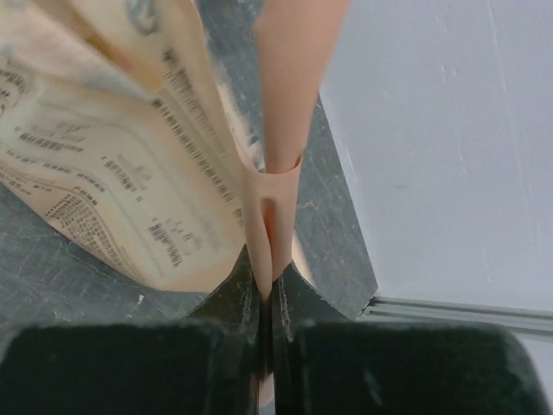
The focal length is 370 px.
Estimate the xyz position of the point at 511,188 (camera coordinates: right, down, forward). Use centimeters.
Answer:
(30.2, -2.4, 48.1)

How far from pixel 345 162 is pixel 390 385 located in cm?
58.6

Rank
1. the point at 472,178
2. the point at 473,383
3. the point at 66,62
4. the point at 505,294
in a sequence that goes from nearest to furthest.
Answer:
the point at 473,383
the point at 66,62
the point at 472,178
the point at 505,294

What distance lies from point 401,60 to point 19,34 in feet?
1.500

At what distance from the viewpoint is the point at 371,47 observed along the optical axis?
1.674 feet

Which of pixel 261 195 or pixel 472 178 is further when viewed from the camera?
pixel 472 178

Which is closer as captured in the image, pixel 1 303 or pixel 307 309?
pixel 307 309

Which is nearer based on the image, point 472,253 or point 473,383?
point 473,383

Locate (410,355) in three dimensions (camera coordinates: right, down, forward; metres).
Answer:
(0.012, 0.013, 0.033)

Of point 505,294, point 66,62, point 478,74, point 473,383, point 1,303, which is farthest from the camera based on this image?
point 505,294

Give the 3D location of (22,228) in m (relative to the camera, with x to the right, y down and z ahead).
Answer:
(-0.188, 0.016, 0.271)

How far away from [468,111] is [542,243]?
19.8cm

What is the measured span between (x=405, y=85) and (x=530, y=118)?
154 millimetres

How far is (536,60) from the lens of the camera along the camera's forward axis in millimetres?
414

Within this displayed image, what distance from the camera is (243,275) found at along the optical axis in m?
0.107

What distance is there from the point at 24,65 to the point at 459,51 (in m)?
0.462

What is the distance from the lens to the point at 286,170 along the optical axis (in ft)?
0.261

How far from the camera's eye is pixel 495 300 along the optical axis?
55.4 centimetres

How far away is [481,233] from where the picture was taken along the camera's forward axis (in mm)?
526

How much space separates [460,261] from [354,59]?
1.105 feet

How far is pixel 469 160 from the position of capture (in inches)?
19.53

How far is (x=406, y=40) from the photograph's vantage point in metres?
0.481

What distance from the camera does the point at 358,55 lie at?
52.5 centimetres
